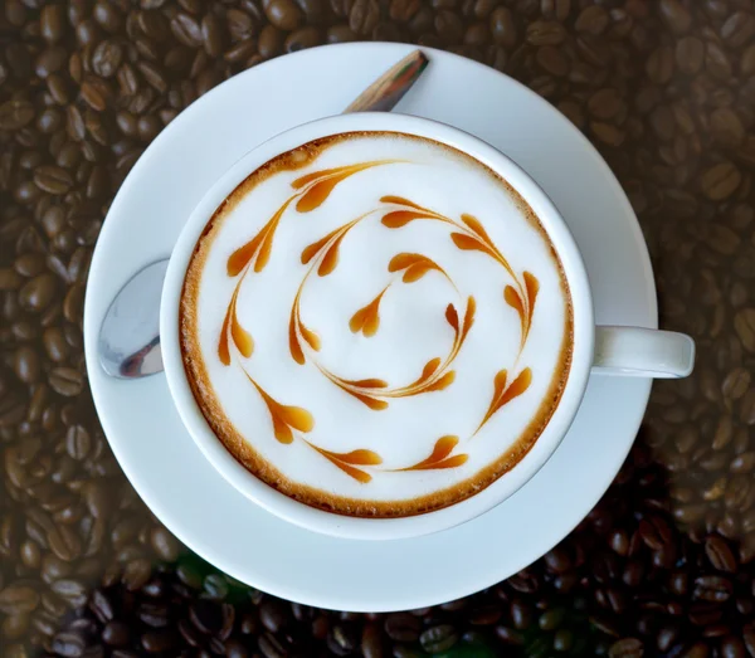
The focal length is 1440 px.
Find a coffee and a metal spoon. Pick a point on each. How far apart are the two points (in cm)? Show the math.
Coffee: at (376, 325), depth ≈ 36.0 cm
Metal spoon: at (146, 284), depth ≈ 39.4 cm
Gap across the image ≈ 6.4 cm
Depth gap = 39.4 − 36.0 = 3.4 cm
Total distance = √(gap across the image² + depth gap²) = √(6.4² + 3.4²) = 7.2 cm
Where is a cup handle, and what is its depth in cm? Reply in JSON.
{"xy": [643, 352], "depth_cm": 35.1}
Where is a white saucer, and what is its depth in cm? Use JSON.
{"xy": [220, 502], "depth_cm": 39.9}
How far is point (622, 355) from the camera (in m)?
0.353
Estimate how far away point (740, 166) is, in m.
0.456
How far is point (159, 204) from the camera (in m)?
0.392
